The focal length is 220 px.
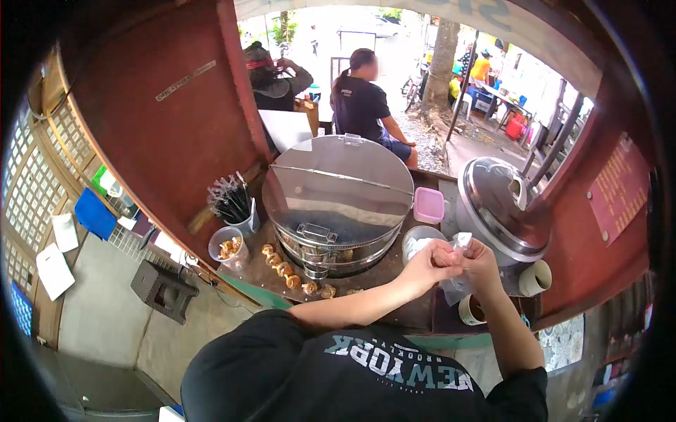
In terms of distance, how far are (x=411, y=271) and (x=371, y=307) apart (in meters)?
0.091

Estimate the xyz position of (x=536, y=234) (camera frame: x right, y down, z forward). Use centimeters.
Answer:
(67.2, 4.2, 49.3)

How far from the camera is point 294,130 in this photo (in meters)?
0.711

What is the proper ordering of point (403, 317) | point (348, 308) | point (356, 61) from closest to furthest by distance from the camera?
point (348, 308) < point (403, 317) < point (356, 61)

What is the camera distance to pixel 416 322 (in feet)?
1.800

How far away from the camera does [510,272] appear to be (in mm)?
580

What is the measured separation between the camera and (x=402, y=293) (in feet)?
1.083

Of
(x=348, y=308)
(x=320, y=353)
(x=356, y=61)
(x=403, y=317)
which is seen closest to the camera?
(x=320, y=353)

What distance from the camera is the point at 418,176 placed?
83.4 cm

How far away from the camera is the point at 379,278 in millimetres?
617

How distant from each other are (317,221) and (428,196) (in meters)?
0.455

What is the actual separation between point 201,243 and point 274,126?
483 millimetres

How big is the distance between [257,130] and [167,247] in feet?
2.154

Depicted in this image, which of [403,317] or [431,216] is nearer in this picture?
[403,317]

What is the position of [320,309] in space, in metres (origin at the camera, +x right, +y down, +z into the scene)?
(-0.028, 0.154, 0.359)

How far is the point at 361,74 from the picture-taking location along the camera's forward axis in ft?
4.139

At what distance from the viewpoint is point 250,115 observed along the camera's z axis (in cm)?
63.6

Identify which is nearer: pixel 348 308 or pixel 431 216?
pixel 348 308

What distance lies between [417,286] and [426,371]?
144mm

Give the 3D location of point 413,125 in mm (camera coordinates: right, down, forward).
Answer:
(1240, -1548, 3079)

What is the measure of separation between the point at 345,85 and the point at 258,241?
3.953 ft

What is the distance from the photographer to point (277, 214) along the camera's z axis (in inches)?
36.20
